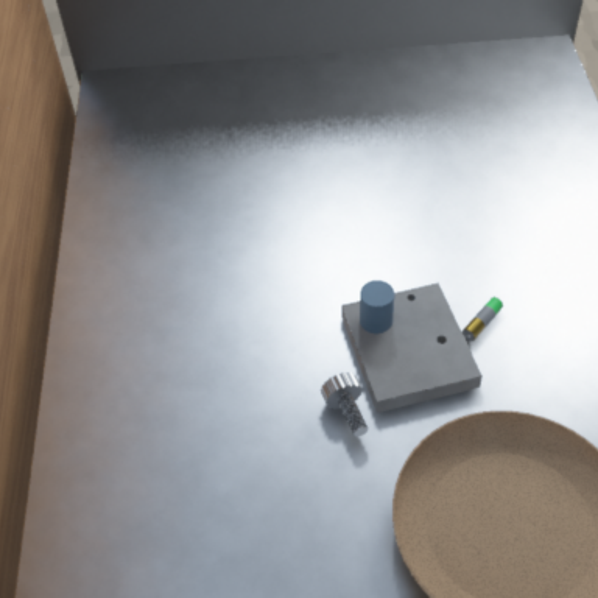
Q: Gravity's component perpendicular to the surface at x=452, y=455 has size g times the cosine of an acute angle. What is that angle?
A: 22°.
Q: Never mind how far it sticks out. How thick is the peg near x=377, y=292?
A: 4.4 cm.
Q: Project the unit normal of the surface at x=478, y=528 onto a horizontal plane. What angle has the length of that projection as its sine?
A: 0°.
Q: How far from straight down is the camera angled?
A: 39°.
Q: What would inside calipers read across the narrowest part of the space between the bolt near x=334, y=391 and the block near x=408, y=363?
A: 1.2 cm.
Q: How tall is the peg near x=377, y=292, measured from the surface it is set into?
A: 5.6 cm.
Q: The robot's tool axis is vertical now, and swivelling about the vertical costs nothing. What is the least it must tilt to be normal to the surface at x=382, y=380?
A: 0°.
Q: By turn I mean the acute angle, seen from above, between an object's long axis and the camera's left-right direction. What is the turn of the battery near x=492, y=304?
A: 50°.
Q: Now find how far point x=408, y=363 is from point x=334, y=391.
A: 10.8 cm.
